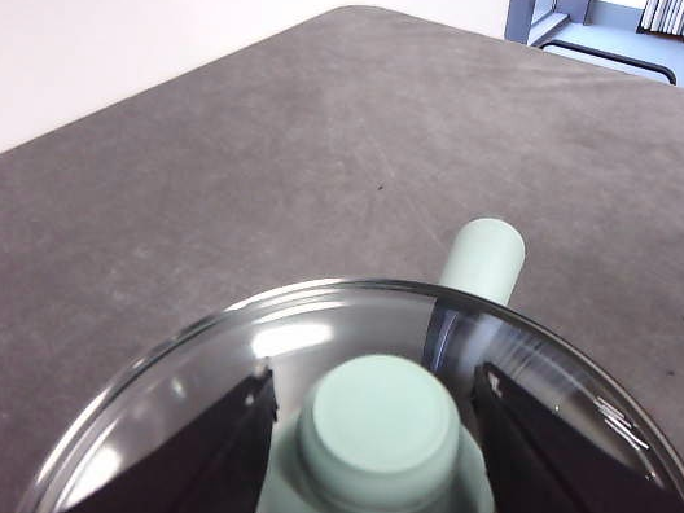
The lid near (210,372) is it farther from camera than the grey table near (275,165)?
no
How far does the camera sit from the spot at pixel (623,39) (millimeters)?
2836 millimeters
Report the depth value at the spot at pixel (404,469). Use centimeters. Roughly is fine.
10 centimeters
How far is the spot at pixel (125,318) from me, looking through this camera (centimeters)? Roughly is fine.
38 centimeters
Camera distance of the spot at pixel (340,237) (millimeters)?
435 millimeters
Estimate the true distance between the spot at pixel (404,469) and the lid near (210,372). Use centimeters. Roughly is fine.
9 centimeters
